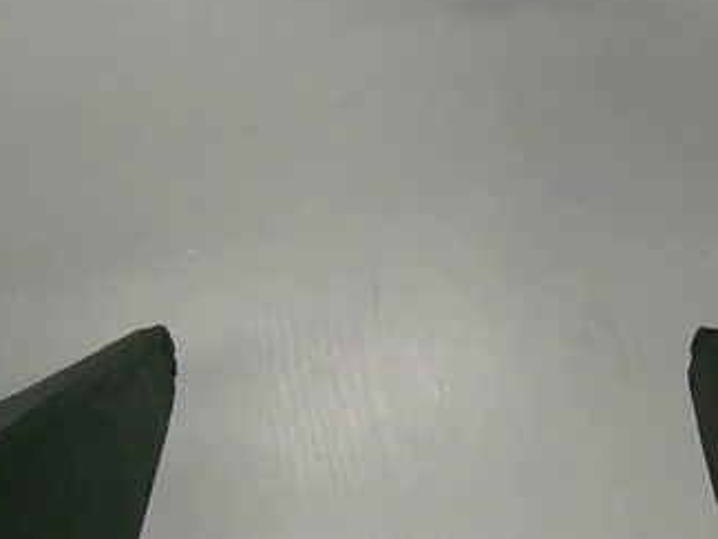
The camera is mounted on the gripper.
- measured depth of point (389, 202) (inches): 15.2
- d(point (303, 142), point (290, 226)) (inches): 1.5
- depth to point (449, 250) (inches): 15.4
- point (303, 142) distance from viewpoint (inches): 14.9
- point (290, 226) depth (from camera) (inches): 14.6
